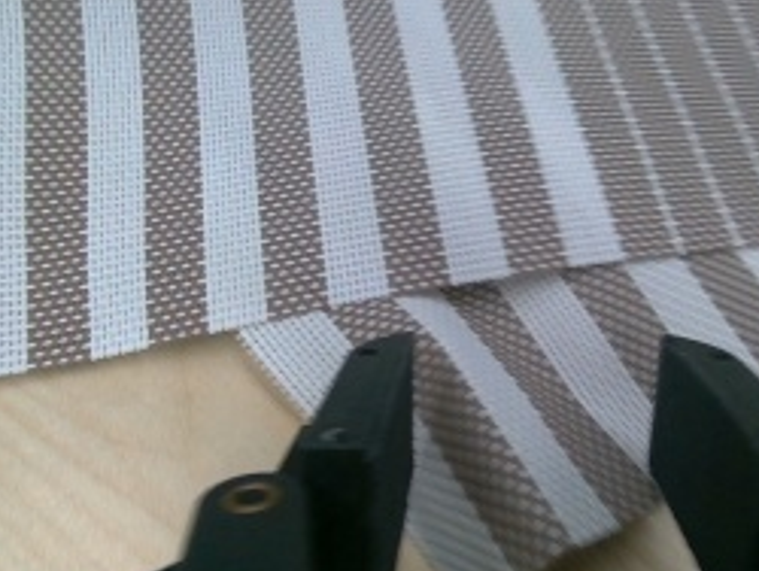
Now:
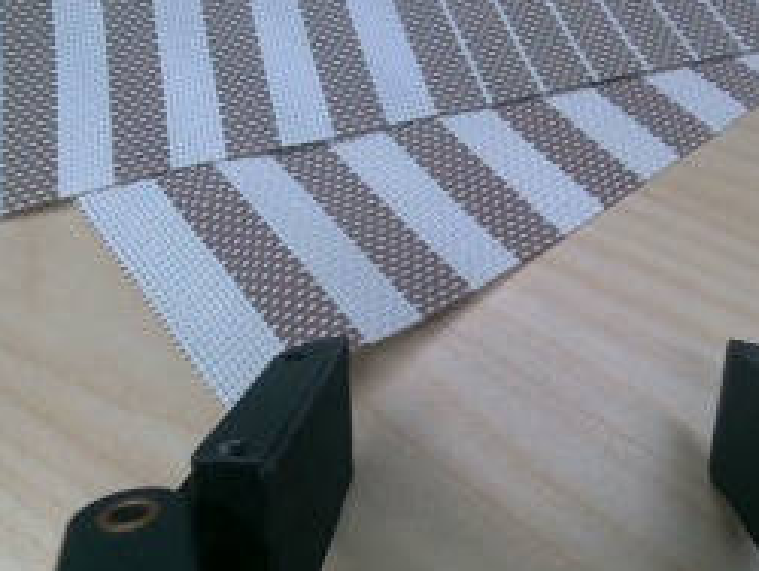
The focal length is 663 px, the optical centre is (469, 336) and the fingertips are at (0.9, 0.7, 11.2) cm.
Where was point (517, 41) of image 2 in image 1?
[716, 192]
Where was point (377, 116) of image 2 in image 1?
[559, 255]
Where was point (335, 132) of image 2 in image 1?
[511, 270]
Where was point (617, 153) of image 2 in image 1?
out of view
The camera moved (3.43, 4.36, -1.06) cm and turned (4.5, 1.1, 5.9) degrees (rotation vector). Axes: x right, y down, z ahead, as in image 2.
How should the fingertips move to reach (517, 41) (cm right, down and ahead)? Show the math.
In image 1: (716, 192)
Lens distortion: small
Corrected for the turn = (716, 192) rotated by (-4.5, -1.1, -5.9) degrees = (685, 223)
Parallax in y = 223 − 41 = 182 px
Pixels from centre = 223 − 336 = -113 px
Depth = (focal length × move down − pixels from centre × move ahead) / parallax = (663 × 4.36 − (-113) × (-1.06)) / 182 = (2890.68 − 119.78) / 182 = 2770.9 / 182 = 15.2 cm
Right of the camera = (x − centre x) × depth / focal length = (517 − 469) × 15.2 / 663 = 1.1 cm
Down from the camera = (y − centre y) × depth / focal length = (41 − 336) × 15.2 / 663 = -6.8 cm
Offset = (right, down, depth) − fingertips = (1.1, -6.8, 15.2) − (0.9, 0.7, 11.2) = (0.2, -7.5, 4.0) cm
If I closed now, would that point be between the fingertips? no
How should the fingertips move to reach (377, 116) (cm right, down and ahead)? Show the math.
In image 1: (559, 255)
Lens distortion: small
Corrected for the turn = (559, 255) rotated by (-4.5, -1.1, -5.9) degrees = (539, 299)
Parallax in y = 299 − 116 = 183 px
Pixels from centre = 299 − 336 = -37 px
Depth = (focal length × move down − pixels from centre × move ahead) / parallax = (663 × 4.36 − (-37) × (-1.06)) / 183 = (2890.68 − 39.22) / 183 = 2851.46 / 183 = 15.6 cm
Right of the camera = (x − centre x) × depth / focal length = (377 − 469) × 15.6 / 663 = -2.2 cm
Down from the camera = (y − centre y) × depth / focal length = (116 − 336) × 15.6 / 663 = -5.2 cm
Offset = (right, down, depth) − fingertips = (-2.2, -5.2, 15.6) − (0.9, 0.7, 11.2) = (-3.1, -5.9, 4.4) cm
If I closed now, would that point be between the fingertips? no
